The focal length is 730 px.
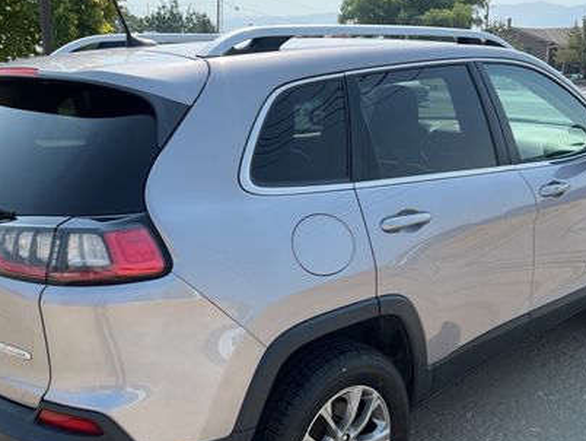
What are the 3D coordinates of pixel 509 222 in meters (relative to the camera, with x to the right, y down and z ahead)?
(0.93, 0.01, 3.19)

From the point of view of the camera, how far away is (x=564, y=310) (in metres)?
3.78

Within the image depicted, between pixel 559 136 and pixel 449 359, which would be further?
pixel 559 136

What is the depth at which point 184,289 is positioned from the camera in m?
2.03

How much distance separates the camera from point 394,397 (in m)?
2.70

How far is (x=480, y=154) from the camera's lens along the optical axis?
323 cm

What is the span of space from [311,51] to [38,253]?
1232 mm

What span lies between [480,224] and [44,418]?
1850mm

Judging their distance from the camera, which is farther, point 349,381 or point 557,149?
point 557,149

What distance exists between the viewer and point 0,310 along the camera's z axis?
81.7 inches

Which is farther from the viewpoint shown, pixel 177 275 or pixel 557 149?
pixel 557 149

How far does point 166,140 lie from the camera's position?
7.06 feet

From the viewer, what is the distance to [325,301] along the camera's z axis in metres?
2.36

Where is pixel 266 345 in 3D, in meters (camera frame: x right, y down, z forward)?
(-0.08, 0.38, 2.21)

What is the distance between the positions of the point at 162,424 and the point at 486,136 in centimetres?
199

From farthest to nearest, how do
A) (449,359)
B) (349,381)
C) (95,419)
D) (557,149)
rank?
(557,149), (449,359), (349,381), (95,419)

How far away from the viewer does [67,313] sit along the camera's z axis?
1951mm

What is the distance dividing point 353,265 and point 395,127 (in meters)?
0.72

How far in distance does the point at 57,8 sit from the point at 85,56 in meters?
10.1

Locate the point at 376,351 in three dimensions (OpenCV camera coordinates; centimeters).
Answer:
(30, 48, 266)

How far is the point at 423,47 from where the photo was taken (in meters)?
3.12

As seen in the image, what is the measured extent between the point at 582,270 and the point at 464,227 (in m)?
1.22

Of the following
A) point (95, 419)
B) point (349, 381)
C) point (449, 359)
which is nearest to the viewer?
point (95, 419)
